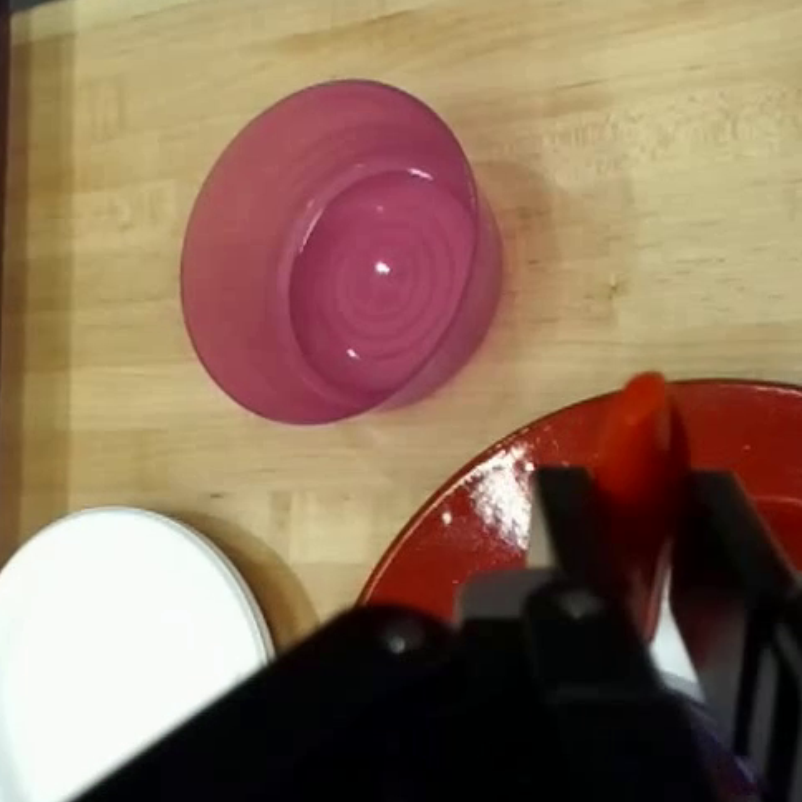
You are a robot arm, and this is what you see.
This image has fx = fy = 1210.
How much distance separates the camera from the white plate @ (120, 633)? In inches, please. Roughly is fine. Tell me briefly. The white plate @ (120, 633) sits about 19 inches away.
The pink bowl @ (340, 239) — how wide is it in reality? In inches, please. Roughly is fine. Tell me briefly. About 4 inches.
